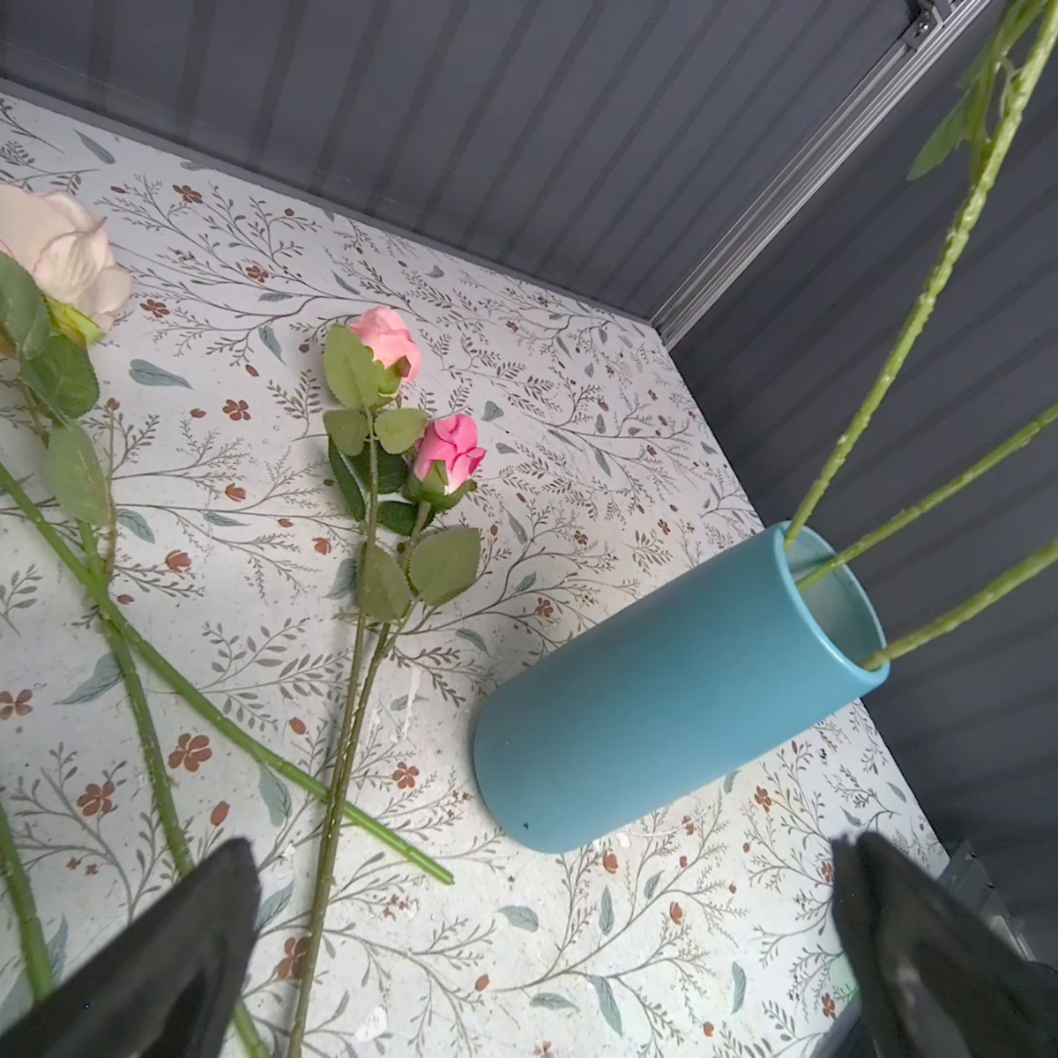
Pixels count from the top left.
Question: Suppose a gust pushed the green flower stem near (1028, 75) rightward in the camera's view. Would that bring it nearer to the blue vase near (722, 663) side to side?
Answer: No.

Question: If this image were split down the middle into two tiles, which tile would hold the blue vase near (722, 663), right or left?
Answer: Right.

